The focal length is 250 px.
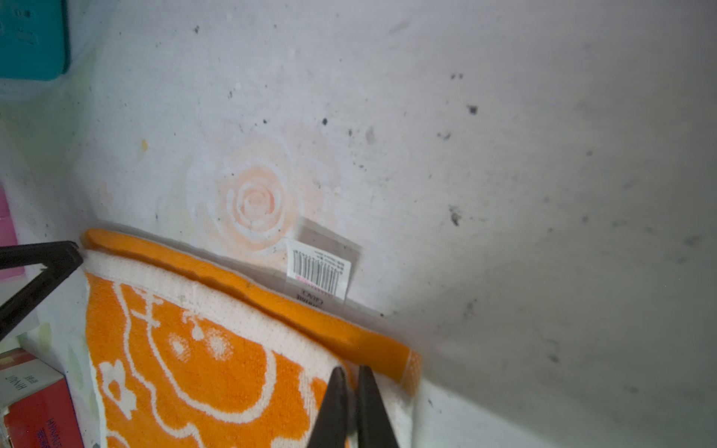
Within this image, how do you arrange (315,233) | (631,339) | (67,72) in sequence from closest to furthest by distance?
(631,339), (315,233), (67,72)

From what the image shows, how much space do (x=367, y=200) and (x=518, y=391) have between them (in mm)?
80

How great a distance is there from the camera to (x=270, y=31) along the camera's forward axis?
9.9cm

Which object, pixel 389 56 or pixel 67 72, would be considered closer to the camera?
pixel 389 56

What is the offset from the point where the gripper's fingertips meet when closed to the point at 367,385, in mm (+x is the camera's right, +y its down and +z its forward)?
(6, -6, -15)

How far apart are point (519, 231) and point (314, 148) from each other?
7.7 cm

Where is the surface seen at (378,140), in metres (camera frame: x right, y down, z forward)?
(0.010, -0.032, 0.089)

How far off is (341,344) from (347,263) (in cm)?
3.1

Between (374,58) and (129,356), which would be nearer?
(374,58)

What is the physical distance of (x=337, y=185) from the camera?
99 mm

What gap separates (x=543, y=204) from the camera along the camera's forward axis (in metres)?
0.073

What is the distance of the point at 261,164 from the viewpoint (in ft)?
0.370

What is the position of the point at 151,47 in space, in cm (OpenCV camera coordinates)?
(-10.2, -9.1, 12.9)

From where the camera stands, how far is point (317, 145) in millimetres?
100

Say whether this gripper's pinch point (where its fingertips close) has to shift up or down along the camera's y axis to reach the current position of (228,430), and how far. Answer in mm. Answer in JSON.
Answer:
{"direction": "down", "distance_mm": 53}

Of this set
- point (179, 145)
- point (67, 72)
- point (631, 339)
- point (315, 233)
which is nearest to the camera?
point (631, 339)

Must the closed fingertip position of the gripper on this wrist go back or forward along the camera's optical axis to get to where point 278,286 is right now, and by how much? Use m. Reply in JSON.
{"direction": "forward", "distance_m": 0.026}

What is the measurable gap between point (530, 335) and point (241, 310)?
119mm

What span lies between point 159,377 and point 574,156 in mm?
241

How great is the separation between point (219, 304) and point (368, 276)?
81 millimetres

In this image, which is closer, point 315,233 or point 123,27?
point 315,233

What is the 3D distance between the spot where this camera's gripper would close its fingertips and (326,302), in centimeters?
3.0

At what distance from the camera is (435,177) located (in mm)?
84

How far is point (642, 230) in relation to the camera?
6.5 centimetres

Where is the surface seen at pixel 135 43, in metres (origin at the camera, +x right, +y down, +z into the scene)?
(-0.115, -0.096, 0.133)

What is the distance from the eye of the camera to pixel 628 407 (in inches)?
2.85

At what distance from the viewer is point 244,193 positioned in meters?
0.120
